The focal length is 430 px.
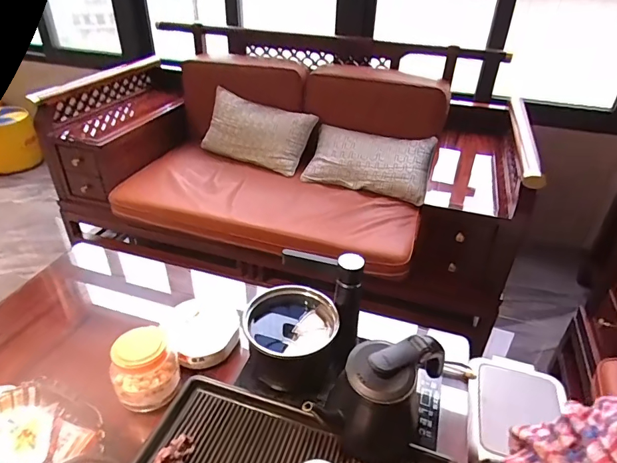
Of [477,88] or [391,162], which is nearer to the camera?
[391,162]

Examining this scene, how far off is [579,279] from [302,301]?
146.1cm

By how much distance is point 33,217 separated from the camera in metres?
2.145

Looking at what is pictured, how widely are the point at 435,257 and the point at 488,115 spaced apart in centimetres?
77.2

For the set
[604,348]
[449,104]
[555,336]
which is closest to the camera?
[604,348]

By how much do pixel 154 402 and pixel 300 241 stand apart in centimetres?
74.9

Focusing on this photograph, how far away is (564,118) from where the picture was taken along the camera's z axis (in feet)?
5.708

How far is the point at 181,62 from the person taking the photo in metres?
1.859

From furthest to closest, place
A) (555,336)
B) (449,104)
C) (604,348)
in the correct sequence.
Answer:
(449,104)
(555,336)
(604,348)

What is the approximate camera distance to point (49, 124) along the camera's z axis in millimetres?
1506

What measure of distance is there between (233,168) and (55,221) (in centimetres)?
110.5

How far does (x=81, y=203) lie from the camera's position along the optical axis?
164.7 centimetres

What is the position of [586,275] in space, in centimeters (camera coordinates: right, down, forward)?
(112.8, 18.0, 173.3)

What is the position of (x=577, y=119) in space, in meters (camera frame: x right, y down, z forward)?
(1.111, -0.463, 1.761)

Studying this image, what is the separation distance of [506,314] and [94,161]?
162.4 cm

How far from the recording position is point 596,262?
5.555ft

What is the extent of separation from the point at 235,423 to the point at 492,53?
4.991 ft

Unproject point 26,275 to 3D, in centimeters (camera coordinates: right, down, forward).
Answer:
(-122.0, 18.8, 184.3)

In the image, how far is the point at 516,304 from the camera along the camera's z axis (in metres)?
1.625

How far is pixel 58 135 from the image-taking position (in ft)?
5.067

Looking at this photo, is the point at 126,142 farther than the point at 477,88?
No

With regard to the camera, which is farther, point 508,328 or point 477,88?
point 477,88

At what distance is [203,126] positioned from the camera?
71.49 inches
